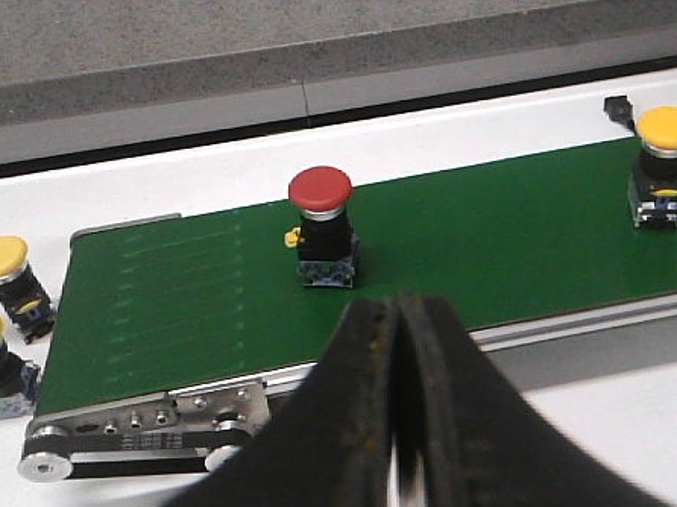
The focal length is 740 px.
> Is the surface at x=586, y=255 nearer to the camera than the surface at x=521, y=62, or the other way round? Tell me briefly.
the surface at x=586, y=255
> Which of the surface at x=61, y=114 and the surface at x=560, y=226 is at the greater distance from the camera? Tell me briefly.
The surface at x=61, y=114.
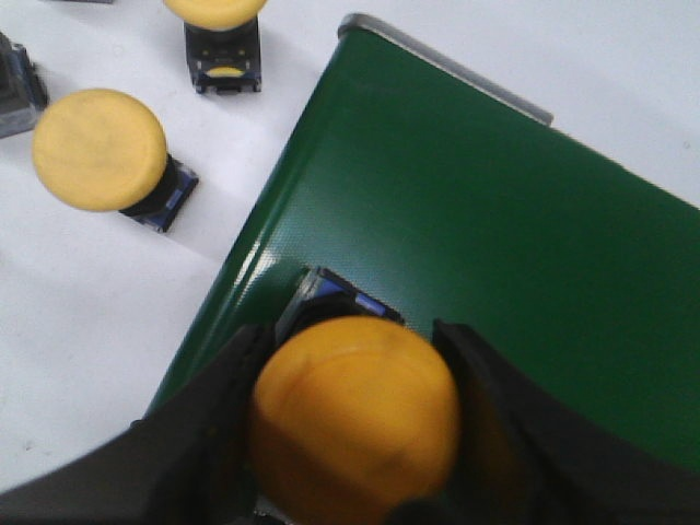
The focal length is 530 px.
> Is the surface at x=38, y=421 nearer to the camera than the surface at x=200, y=404, or the other way round? Tell me briefly.
the surface at x=200, y=404
> Which of the surface at x=380, y=474 and the surface at x=601, y=300 is at the greater distance from the camera? Tell me briefly.
The surface at x=601, y=300.
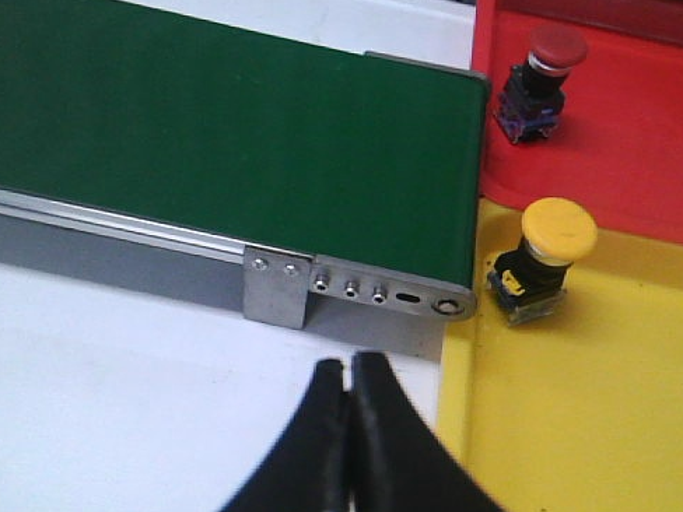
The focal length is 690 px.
> Is the surface at x=434, y=69 nearer to the camera than the surface at x=2, y=146, or the other way round? Tell me briefly.
the surface at x=2, y=146
